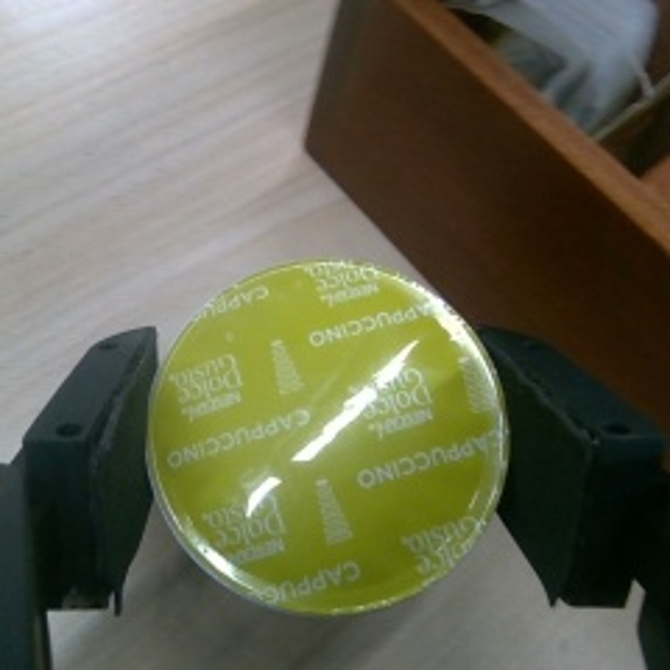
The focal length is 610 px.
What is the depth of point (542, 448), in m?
0.074
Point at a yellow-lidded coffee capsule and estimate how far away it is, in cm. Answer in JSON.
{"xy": [328, 453], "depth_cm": 7.6}
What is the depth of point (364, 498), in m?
0.074
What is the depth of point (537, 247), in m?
0.112
